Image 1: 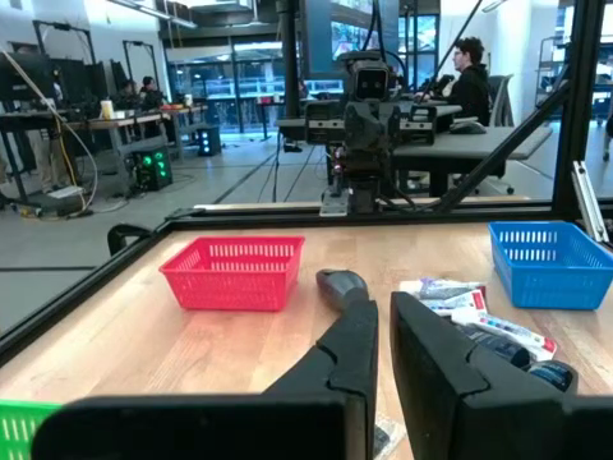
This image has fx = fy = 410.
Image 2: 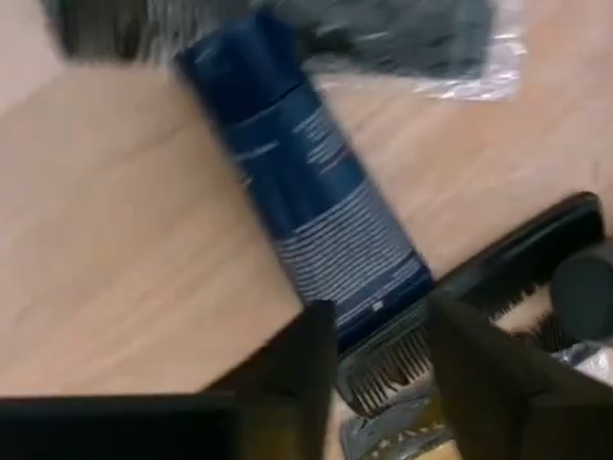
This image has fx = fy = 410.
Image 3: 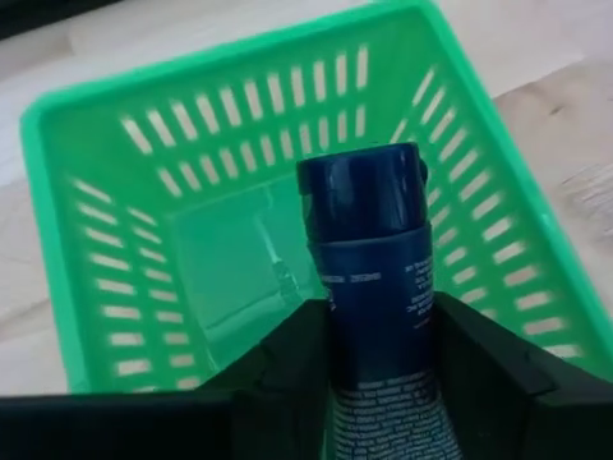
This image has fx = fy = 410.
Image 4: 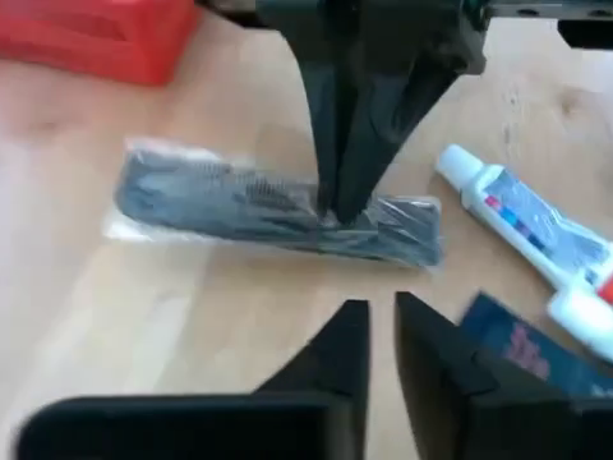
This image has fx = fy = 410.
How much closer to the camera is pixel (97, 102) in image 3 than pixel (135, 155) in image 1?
3840 millimeters
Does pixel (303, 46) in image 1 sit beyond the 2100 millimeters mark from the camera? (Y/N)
N
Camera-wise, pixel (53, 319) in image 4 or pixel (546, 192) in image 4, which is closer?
Pixel (53, 319) in image 4
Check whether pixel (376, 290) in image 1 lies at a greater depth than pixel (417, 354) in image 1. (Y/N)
Y
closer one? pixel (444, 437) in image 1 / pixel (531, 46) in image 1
Pixel (444, 437) in image 1
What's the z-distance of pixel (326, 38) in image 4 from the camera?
Approximately 135 millimeters
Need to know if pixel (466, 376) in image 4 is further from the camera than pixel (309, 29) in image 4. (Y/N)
N
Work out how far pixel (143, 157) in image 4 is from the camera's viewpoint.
Approximately 147 millimeters
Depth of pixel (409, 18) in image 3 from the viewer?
Approximately 112 millimeters
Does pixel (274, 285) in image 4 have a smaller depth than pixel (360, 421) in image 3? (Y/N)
N
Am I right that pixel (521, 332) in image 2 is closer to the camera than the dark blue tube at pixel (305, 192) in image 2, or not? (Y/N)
N
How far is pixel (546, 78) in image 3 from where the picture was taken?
Approximately 175 millimeters
